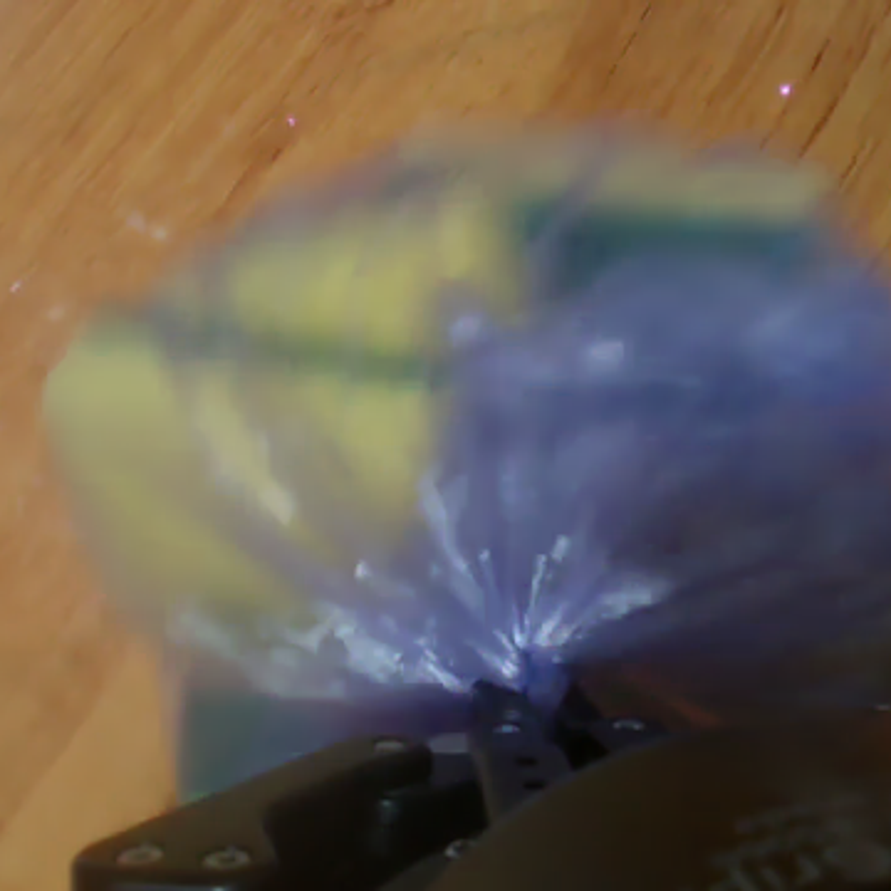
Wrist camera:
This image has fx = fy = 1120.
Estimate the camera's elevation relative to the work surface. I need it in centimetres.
36 cm
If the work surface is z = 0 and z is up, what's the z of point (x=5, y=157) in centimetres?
0 cm
